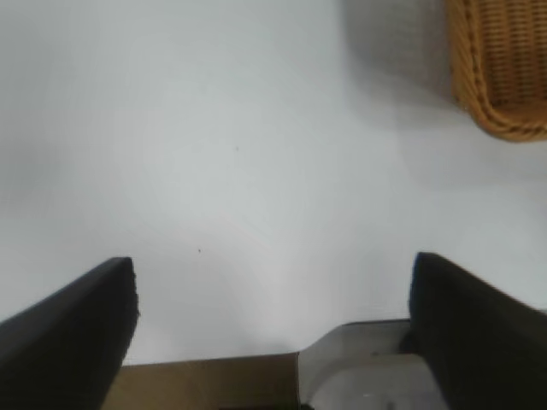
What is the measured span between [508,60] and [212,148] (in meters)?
0.258

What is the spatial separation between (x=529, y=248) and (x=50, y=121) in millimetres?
414

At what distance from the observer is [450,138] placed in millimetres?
375

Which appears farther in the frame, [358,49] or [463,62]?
[358,49]

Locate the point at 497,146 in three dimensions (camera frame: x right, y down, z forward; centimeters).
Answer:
(18.5, -4.1, 37.6)

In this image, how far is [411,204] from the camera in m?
0.373

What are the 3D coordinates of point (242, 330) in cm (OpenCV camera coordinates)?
(-3.1, 11.3, 36.9)

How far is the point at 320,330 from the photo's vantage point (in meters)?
0.370

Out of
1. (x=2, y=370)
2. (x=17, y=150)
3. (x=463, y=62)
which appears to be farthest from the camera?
(x=17, y=150)

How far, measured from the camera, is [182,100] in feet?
1.196

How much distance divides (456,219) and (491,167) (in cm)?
5.3

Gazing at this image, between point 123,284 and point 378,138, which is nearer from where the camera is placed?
point 123,284

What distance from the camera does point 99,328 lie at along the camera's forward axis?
100mm

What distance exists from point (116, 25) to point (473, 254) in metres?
0.354

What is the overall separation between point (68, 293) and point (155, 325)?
0.289 m

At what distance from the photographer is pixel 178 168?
364 millimetres

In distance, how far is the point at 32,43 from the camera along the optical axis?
36.0cm

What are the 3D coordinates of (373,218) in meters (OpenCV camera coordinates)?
(0.080, 0.020, 0.372)

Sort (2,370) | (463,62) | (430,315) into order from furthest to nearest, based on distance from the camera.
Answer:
1. (463,62)
2. (430,315)
3. (2,370)

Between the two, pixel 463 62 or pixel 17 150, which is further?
pixel 17 150

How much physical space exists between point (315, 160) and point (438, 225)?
118mm

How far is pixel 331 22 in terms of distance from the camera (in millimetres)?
373

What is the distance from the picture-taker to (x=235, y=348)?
0.369 m
